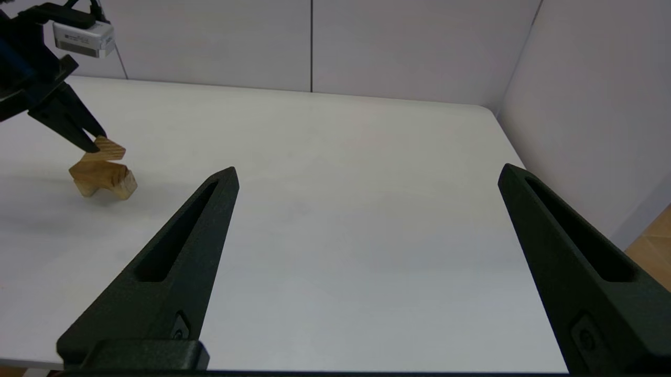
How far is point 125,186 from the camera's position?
433 mm

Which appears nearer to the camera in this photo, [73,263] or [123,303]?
[123,303]

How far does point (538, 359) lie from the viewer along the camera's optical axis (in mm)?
303

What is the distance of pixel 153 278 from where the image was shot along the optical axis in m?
0.082

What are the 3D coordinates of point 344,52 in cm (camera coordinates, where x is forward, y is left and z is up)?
(63.6, -1.6, 26.7)

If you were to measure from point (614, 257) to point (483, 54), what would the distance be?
0.640 metres

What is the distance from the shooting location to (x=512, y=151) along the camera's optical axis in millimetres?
581

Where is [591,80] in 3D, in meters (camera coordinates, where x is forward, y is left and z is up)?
(0.440, -0.336, 0.148)

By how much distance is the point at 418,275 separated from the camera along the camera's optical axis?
36.9 centimetres

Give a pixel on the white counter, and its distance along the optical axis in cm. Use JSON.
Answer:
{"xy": [341, 184], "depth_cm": 48.6}

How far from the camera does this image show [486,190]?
492mm

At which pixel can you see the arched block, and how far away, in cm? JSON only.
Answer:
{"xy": [101, 179], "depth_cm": 41.4}

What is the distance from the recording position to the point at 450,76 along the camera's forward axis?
659 mm

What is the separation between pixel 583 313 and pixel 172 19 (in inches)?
28.67

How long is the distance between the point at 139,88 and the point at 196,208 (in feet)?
2.405

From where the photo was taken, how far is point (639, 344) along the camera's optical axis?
0.208 feet

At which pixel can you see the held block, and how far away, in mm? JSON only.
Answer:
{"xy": [107, 149], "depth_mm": 405}

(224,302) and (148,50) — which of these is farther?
(148,50)

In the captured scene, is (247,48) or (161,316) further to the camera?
(247,48)

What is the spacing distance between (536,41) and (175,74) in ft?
2.247
